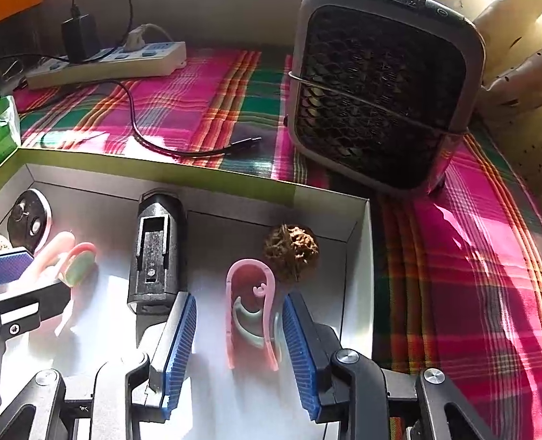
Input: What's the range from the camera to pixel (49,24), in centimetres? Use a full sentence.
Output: Seen from the camera, pixel (49,24) lies at a depth of 37.7 centimetres.
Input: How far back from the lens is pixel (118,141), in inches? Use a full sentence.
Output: Measured from the camera, pixel (118,141) is 8.4 inches away.
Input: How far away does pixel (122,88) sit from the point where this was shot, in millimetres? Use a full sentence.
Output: Seen from the camera, pixel (122,88) lies at a depth of 288 millimetres.
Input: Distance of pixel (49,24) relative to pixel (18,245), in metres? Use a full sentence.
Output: The distance separating pixel (18,245) and pixel (49,24) is roughly 0.569 metres.
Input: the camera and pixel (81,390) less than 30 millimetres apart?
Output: No
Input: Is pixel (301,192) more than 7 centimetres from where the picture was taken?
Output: Yes
